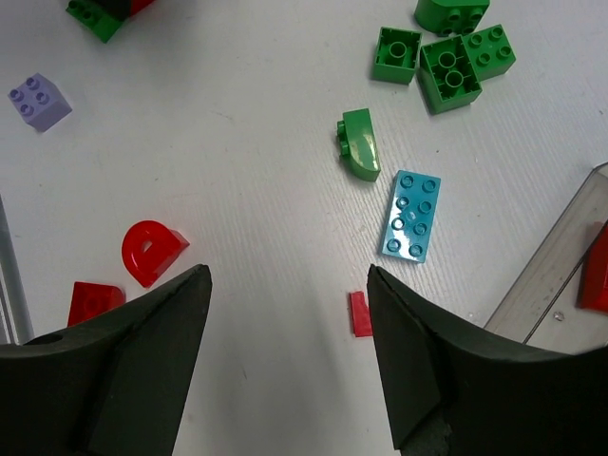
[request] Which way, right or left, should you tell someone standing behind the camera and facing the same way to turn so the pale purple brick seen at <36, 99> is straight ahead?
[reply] Left
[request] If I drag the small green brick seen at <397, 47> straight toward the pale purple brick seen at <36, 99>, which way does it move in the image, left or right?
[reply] Left
